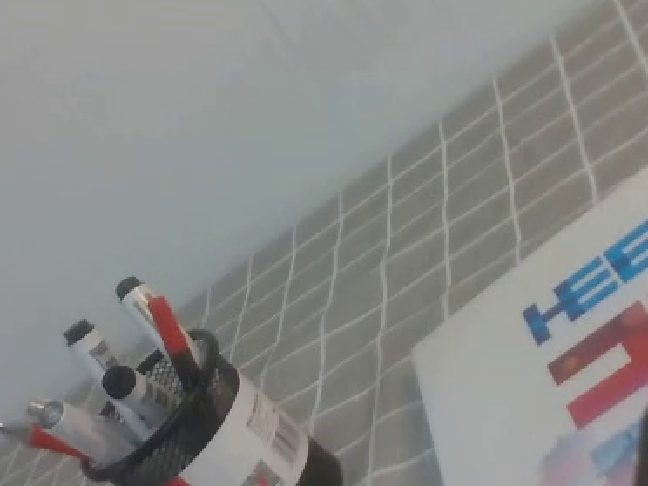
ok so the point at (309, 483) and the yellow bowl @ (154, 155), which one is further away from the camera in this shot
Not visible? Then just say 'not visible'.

not visible

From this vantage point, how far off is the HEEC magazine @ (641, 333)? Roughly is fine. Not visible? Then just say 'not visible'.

Looks like 42 centimeters.

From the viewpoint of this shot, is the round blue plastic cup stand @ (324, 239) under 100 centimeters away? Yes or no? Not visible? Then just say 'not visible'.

not visible

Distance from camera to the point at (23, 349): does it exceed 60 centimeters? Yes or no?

Yes

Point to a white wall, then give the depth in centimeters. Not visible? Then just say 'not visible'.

(117, 70), 80 centimeters

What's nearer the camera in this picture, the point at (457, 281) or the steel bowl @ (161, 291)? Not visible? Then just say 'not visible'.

not visible

